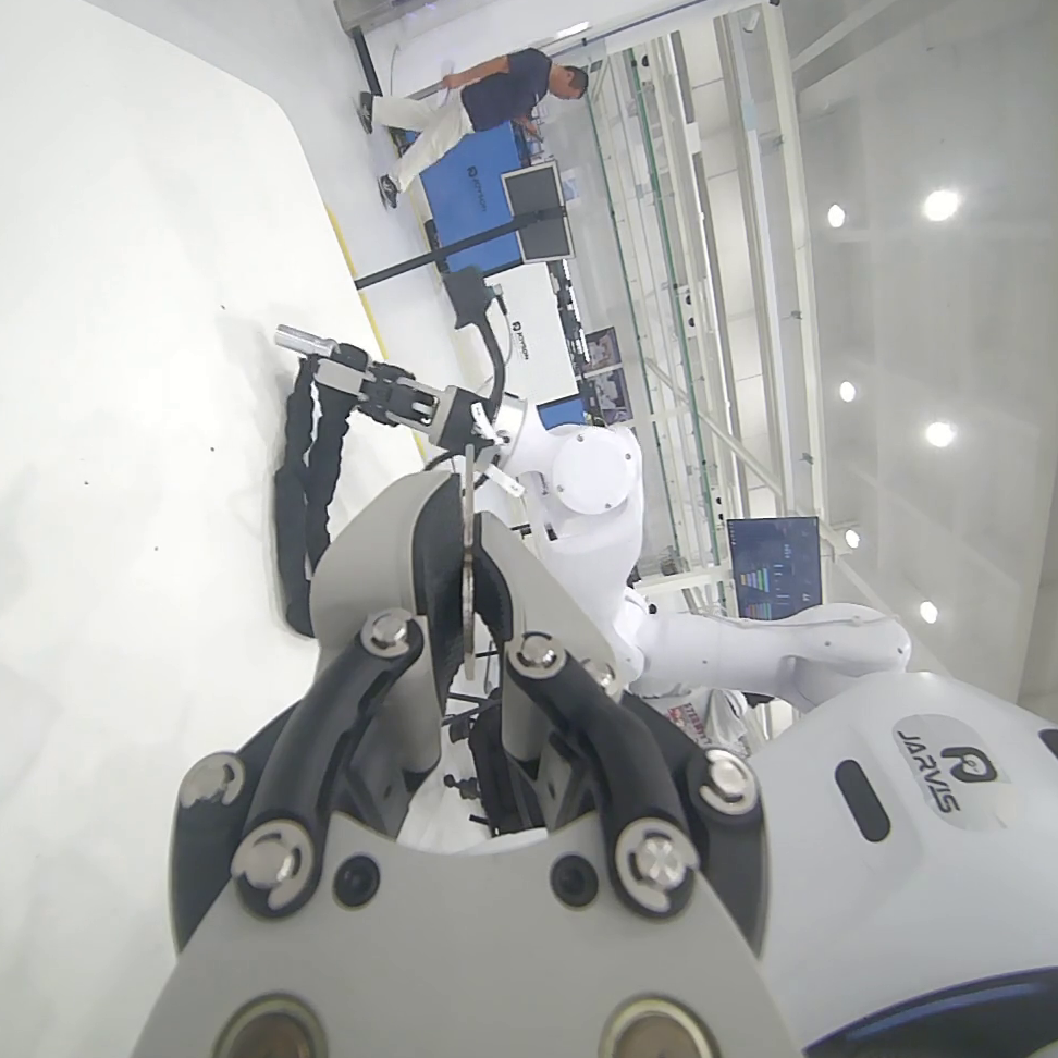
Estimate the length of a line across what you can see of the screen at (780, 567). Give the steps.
True span ≈ 63.9 cm
Endpoints: (731, 570), (821, 566)
Span in the image = √((821 − 731)² + (570 − 566)²) = 90 px
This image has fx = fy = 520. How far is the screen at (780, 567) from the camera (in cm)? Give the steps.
Depth = focal length × true span / span in the image = 520 × 63.9 / 90 = 369.2 cm
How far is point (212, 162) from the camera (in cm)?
44.7
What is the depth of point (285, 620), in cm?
40.3
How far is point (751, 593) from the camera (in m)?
3.919
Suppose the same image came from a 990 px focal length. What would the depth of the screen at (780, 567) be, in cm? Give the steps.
Depth = focal length × true span / span in the image = 990 × 63.9 / 90 = 702.9 cm
